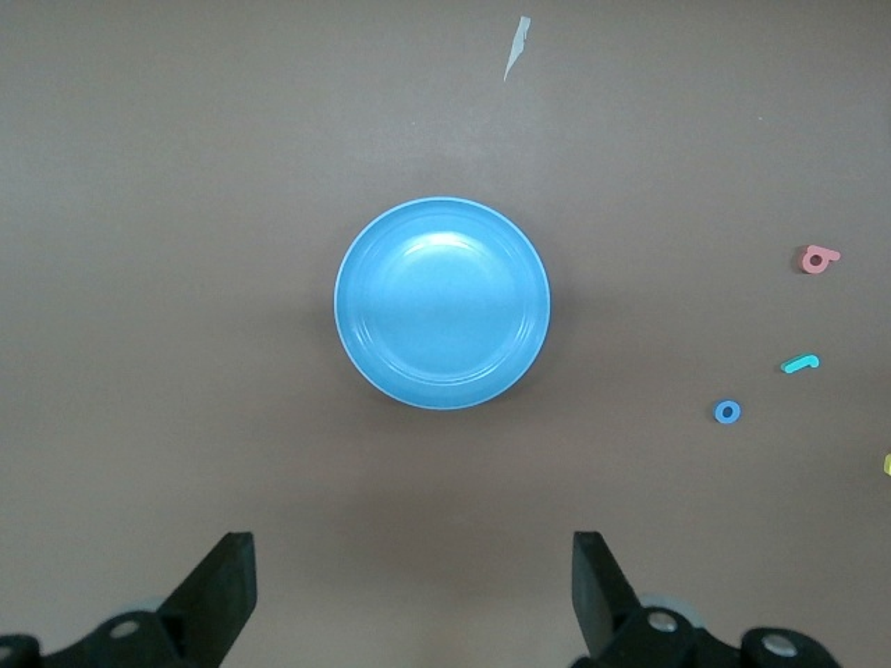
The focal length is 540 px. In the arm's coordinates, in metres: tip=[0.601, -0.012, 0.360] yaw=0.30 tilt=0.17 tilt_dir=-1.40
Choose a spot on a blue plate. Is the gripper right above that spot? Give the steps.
Blue plate: pixel (443, 298)
Spot straight below the gripper: (446, 309)
Error right in the image ≈ -0.002 m
Error up in the image ≈ 0.009 m
Image right, in the arm's axes = (cos(yaw), sin(yaw)) = (cos(0.30), sin(0.30)) = (0.955, 0.296)
Image up, in the arm's axes = (-sin(yaw), cos(yaw)) = (-0.296, 0.955)
Move = error right × image right + error up × image up = -0.002 × (0.955, 0.296) + 0.009 × (-0.296, 0.955) = (-0.005, 0.008) m
New position = tip + move = (0.601, -0.012) + (-0.005, 0.008) = (0.596, -0.004) m
Distance to move = √((-0.005)² + 0.008²) = 0.009 m
Lined up (within 0.02 m)? 0.009 < 0.02, so yes
